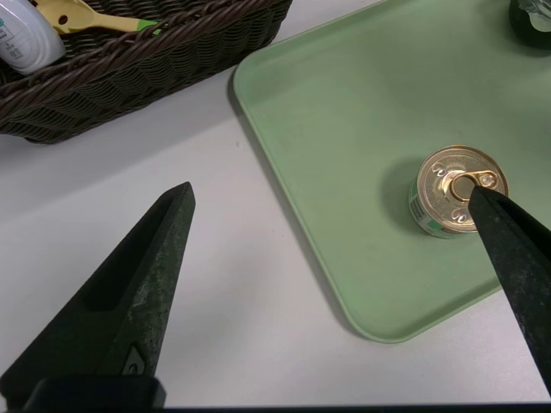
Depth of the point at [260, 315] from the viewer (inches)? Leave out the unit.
11.0
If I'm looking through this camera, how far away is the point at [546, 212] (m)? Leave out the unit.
0.280
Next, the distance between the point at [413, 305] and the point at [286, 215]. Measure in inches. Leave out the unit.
4.7
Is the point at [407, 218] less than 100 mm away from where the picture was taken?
no
